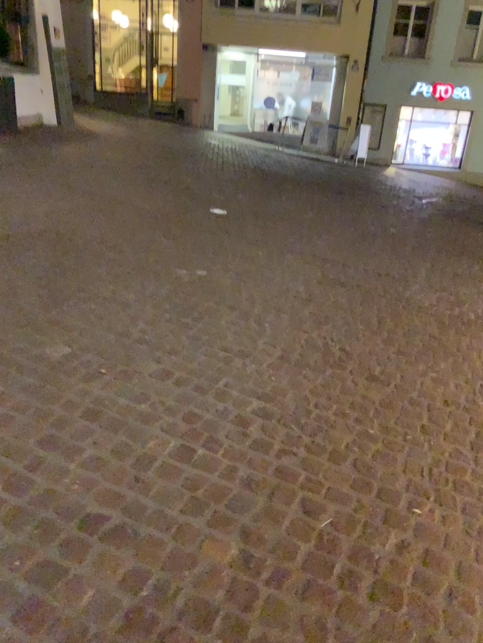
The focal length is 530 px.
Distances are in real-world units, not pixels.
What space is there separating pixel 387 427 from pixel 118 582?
134 cm

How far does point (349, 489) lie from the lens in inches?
75.1

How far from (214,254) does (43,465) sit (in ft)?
8.99

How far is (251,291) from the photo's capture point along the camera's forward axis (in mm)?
3643

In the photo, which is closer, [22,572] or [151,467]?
[22,572]

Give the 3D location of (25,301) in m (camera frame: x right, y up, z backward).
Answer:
(-1.23, 0.07, -3.04)

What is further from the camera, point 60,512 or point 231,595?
point 60,512

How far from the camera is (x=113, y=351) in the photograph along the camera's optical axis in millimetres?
2623

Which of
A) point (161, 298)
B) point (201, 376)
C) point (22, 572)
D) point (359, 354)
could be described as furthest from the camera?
point (161, 298)

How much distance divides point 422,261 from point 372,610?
3.98 m

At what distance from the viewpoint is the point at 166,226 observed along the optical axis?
16.2 ft

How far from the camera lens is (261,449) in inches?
81.2

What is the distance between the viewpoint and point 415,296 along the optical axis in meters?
4.05

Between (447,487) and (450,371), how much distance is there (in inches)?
41.3

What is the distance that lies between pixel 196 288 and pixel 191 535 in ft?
6.91

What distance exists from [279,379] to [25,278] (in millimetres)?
1800

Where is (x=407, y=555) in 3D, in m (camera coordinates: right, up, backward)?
(0.52, -0.75, -1.66)

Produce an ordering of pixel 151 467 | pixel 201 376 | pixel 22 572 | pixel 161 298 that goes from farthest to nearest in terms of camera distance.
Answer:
pixel 161 298, pixel 201 376, pixel 151 467, pixel 22 572

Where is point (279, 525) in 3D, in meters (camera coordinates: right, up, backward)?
(0.12, -0.68, -1.71)

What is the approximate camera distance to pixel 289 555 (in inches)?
63.1

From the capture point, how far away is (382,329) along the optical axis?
3369 millimetres

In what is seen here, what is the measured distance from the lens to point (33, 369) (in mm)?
2391

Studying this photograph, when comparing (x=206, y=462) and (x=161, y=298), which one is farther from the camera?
(x=161, y=298)
